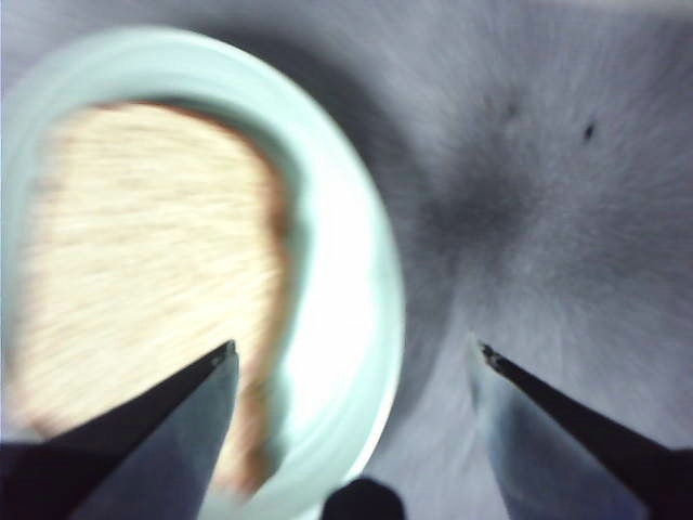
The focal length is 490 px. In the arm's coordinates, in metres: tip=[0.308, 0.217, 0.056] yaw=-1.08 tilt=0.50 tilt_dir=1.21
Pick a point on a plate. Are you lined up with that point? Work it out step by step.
Plate: pixel (338, 371)
Where the gripper would land: (394, 331)
Error right in the picture ≈ -0.023 m
Error up in the picture ≈ -0.017 m
Picture right, in the arm's axes = (cos(yaw), sin(yaw)) = (cos(-1.08), sin(-1.08)) = (0.471, -0.882)
Picture up, in the arm's axes = (-sin(yaw), cos(yaw)) = (0.882, 0.471)
Move = error right · picture right + error up · picture up = -0.023 · (0.471, -0.882) + (-0.017) · (0.882, 0.471) = (-0.026, 0.012) m
Target = tip + move = (0.308, 0.217) + (-0.026, 0.012) = (0.282, 0.229) m
Distance to move = √((-0.026)² + 0.012²) = 0.029 m
Lined up (within 0.02 m)? 0.029 ≥ 0.02, so no
